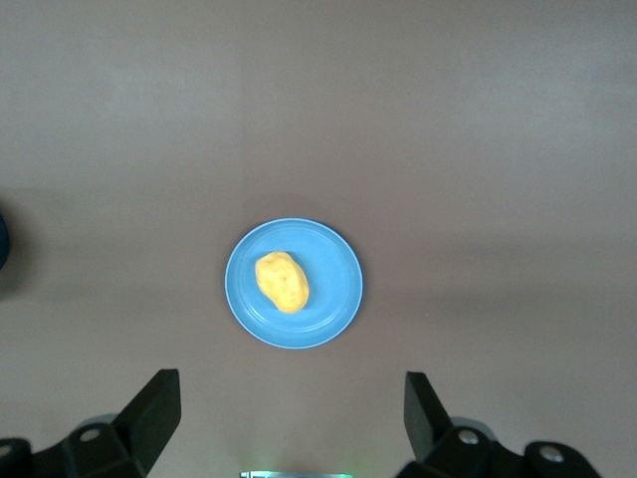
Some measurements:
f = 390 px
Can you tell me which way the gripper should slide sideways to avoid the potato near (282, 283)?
right
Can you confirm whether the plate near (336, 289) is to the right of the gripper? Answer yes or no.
yes
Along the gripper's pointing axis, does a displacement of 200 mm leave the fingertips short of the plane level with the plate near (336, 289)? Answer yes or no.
yes
